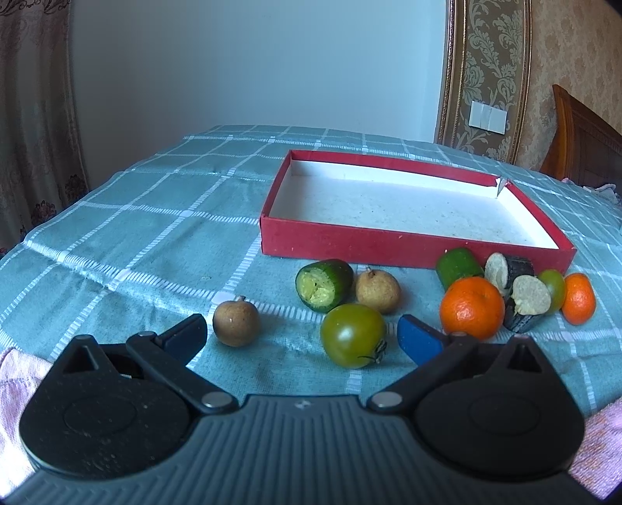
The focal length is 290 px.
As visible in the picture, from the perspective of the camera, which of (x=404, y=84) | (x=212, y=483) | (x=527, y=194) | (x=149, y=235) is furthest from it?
(x=404, y=84)

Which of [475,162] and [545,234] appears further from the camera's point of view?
[475,162]

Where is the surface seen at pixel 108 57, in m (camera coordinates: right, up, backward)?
(-0.628, 0.611, -0.627)

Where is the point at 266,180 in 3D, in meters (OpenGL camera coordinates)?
(-0.047, 0.086, -0.366)

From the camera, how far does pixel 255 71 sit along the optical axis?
740mm

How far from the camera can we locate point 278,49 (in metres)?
0.71

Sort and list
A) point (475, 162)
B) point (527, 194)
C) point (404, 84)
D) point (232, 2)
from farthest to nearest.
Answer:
point (404, 84), point (232, 2), point (475, 162), point (527, 194)

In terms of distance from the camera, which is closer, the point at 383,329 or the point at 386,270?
the point at 383,329

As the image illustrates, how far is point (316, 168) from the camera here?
1.188 ft

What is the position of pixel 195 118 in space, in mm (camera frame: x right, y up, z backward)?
(-333, 400, -798)

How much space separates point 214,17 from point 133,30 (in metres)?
0.27

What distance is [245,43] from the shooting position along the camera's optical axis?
69.1 cm

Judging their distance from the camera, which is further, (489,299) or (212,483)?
(489,299)

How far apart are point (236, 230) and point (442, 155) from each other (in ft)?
1.65

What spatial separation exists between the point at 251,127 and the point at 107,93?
55.6cm

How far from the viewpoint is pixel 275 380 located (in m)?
0.14

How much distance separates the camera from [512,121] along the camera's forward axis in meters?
0.78

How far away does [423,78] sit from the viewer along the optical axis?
2.507ft

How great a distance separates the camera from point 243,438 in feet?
0.15

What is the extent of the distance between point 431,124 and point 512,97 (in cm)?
37.6

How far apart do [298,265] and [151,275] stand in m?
0.11

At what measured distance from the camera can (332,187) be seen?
1.119ft

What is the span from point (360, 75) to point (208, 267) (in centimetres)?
80.7
